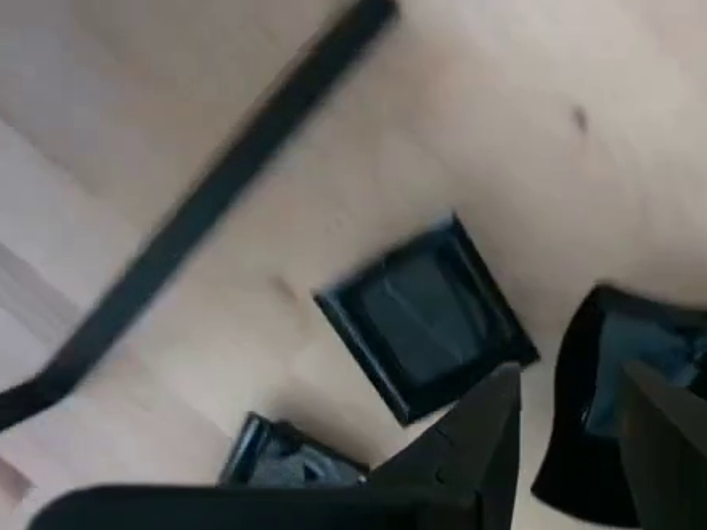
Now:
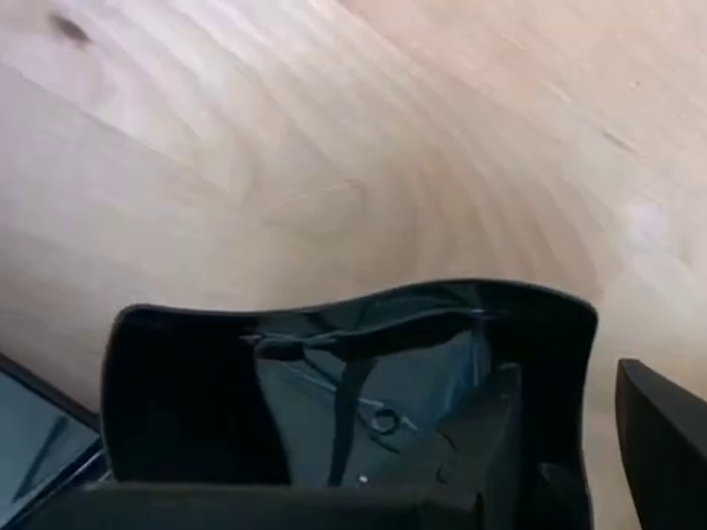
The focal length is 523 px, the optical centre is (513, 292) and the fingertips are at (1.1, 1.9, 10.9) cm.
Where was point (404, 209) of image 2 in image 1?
out of view
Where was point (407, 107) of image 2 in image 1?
out of view
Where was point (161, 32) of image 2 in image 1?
[626, 128]
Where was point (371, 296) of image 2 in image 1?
out of view
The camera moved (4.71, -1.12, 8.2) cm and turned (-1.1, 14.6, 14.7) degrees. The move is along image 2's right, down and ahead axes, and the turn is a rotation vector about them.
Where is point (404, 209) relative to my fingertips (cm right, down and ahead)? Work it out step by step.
Match in image 1: out of view, so can't triangulate
Depth by eye ≈ 12.5 cm
Right of the camera = (x - centre x) · depth / focal length = (404 - 513) · 12.5 / 523 = -2.6 cm
Down from the camera = (y - centre y) · depth / focal length = (209 - 292) · 12.5 / 523 = -2.0 cm
From the fingertips = (right, down, depth) - fingertips = (-2.6, -2.0, 12.5) - (1.1, 1.9, 10.9) = (-3.7, -3.9, 1.6) cm
Would the fingertips close on that exact spot? no
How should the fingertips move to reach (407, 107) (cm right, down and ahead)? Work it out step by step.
Match in image 1: out of view, so can't triangulate
Depth by eye ≈ 11.9 cm
Right of the camera = (x - centre x) · depth / focal length = (407 - 513) · 11.9 / 523 = -2.4 cm
Down from the camera = (y - centre y) · depth / focal length = (107 - 292) · 11.9 / 523 = -4.2 cm
From the fingertips = (right, down, depth) - fingertips = (-2.4, -4.2, 11.9) - (1.1, 1.9, 10.9) = (-3.5, -6.1, 1.0) cm
Would the fingertips close on that exact spot? no
